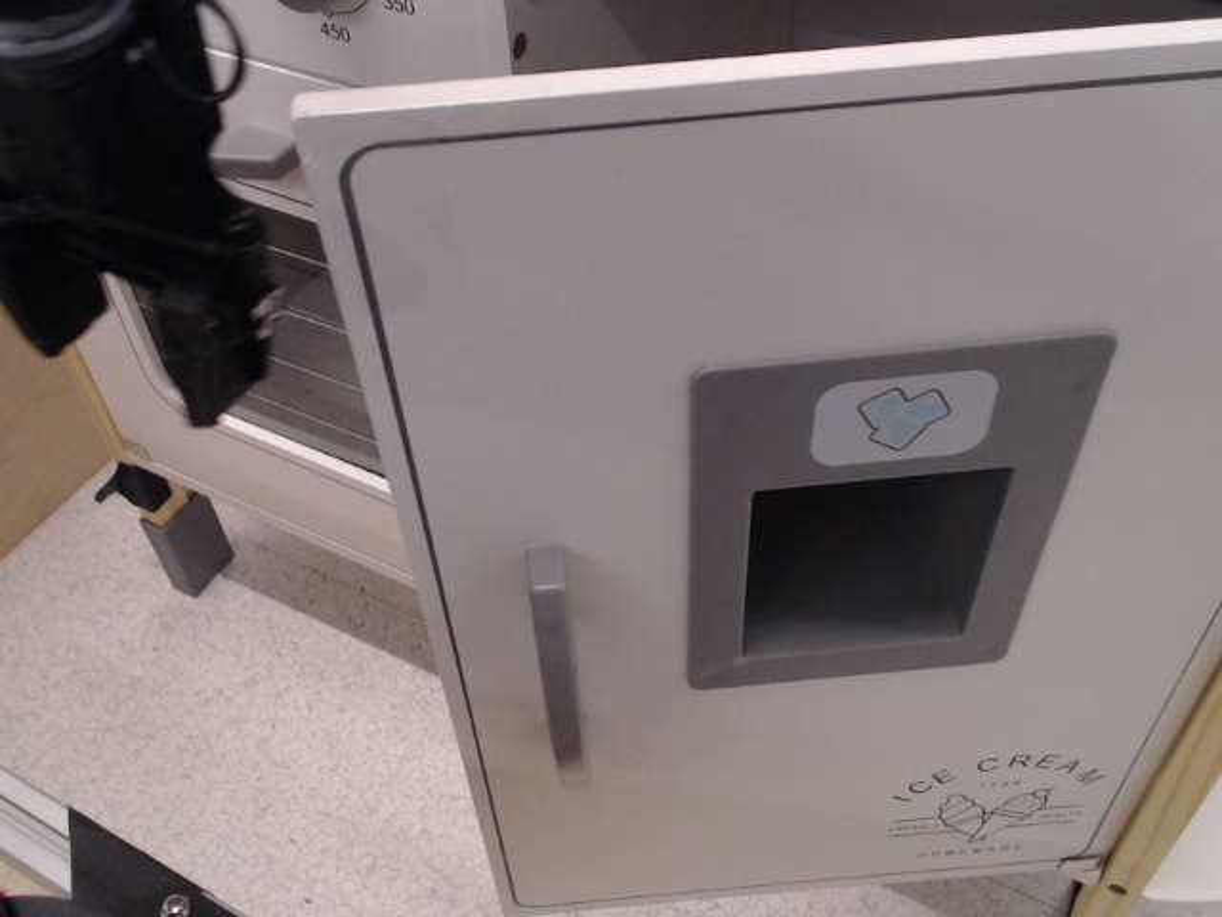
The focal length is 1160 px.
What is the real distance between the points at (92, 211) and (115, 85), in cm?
2.9
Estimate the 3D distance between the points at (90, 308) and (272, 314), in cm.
8.5
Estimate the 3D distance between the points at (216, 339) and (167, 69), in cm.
6.3
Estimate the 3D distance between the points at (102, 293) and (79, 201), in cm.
7.5
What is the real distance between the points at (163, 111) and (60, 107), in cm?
3.1
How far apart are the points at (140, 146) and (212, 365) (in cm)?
5.4
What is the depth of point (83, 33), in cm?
23.8
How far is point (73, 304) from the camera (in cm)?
32.8
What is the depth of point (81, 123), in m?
0.253
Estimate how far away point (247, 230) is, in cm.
26.8
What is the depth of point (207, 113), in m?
0.289
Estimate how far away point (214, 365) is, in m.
0.290
